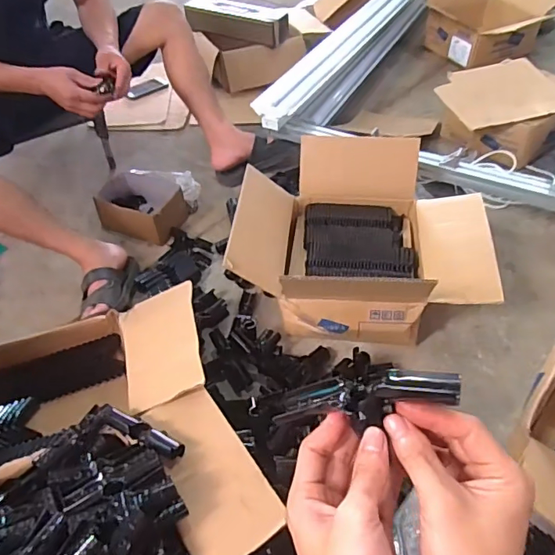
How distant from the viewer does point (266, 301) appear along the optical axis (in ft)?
3.583

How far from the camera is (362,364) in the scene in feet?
3.061

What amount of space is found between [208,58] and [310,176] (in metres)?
0.778

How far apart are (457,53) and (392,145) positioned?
36.67 inches

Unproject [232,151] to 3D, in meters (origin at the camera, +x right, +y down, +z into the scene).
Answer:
(-0.123, -0.346, 1.359)

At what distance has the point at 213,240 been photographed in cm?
122.1

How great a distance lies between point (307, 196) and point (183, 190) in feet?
1.165

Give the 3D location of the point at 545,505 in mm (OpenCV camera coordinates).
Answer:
(335, 285, 629)

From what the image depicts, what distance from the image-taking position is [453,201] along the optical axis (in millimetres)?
1092

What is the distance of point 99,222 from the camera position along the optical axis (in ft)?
4.287

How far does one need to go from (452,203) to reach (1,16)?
1.109 metres

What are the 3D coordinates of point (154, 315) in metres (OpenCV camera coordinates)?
(-0.221, 0.069, 0.894)

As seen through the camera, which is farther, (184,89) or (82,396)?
(184,89)

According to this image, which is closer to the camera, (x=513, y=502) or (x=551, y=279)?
(x=513, y=502)

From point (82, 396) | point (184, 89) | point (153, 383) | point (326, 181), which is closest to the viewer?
point (153, 383)

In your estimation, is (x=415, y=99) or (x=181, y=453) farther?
(x=415, y=99)

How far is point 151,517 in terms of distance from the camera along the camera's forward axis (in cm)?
62.0

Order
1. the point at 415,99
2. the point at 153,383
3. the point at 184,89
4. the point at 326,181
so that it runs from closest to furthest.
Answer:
the point at 153,383
the point at 326,181
the point at 184,89
the point at 415,99

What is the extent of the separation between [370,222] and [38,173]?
1006 millimetres

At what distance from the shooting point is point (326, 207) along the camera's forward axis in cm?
115.9

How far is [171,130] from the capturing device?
64.22 inches

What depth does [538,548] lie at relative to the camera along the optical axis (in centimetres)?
74.6

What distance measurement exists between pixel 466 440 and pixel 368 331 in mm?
636
